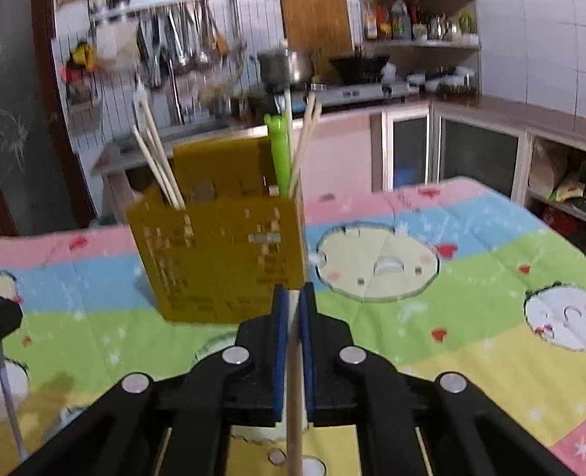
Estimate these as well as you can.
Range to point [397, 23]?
Around 1579 millimeters

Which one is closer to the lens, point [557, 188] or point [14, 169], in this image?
Point [557, 188]

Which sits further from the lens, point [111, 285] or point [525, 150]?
Point [525, 150]

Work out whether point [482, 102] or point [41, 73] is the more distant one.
Point [482, 102]

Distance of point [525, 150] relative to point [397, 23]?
Around 1135 millimeters

